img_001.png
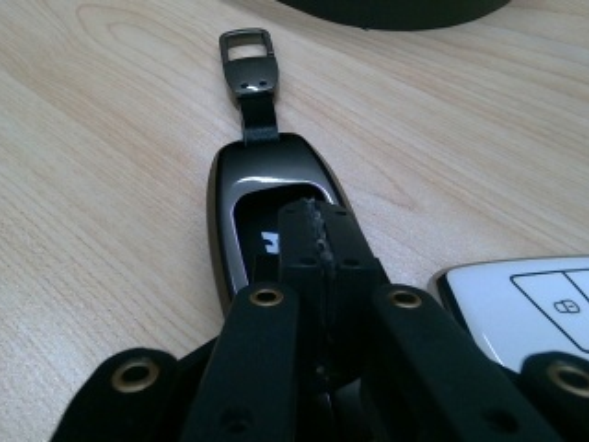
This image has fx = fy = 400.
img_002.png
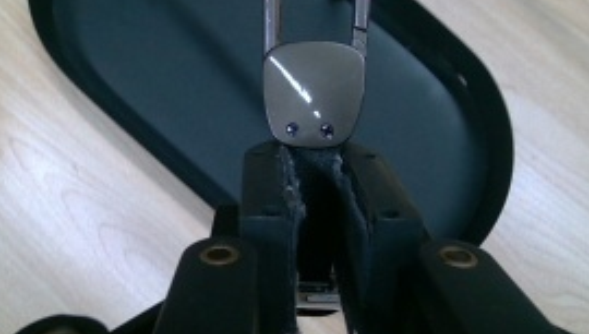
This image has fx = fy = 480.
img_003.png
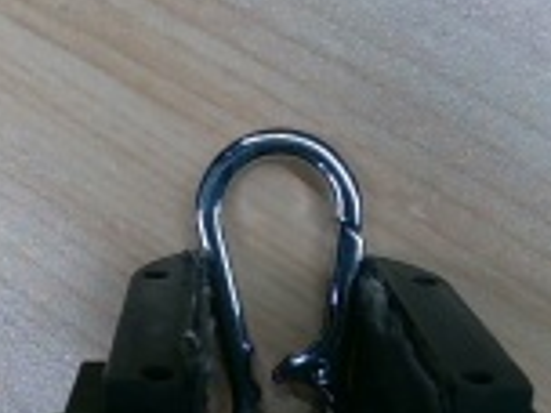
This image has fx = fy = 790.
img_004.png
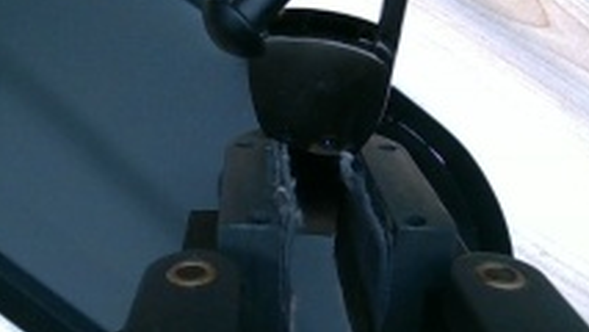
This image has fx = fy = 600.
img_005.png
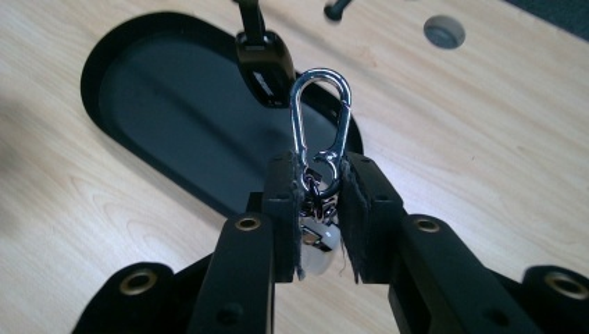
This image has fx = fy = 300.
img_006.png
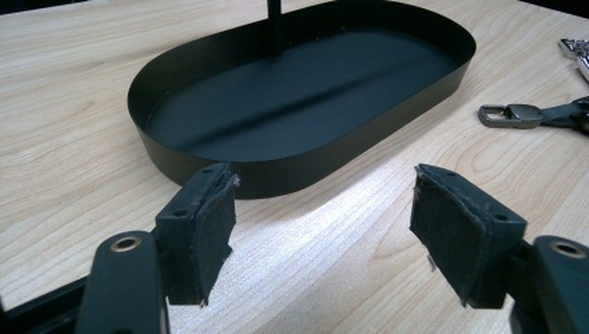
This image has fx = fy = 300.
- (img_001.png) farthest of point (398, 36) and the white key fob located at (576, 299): point (398, 36)
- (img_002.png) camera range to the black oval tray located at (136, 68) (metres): 0.278
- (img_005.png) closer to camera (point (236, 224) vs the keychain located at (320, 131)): point (236, 224)
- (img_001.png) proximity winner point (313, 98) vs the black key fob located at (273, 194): black key fob located at (273, 194)
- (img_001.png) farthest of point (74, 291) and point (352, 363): point (74, 291)
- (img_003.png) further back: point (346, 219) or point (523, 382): point (346, 219)
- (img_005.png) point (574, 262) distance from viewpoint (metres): 0.280
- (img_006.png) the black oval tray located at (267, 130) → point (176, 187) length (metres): 0.072
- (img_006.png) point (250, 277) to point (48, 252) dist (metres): 0.099
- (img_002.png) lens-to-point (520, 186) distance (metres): 0.282
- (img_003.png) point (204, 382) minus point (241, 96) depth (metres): -0.028
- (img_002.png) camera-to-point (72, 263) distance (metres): 0.270
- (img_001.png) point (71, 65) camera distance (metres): 0.162
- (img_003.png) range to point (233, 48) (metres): 0.107
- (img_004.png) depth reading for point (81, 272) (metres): 0.245
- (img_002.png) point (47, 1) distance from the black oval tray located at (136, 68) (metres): 0.065
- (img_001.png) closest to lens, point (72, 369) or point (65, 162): point (72, 369)
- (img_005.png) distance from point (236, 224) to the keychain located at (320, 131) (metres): 0.250
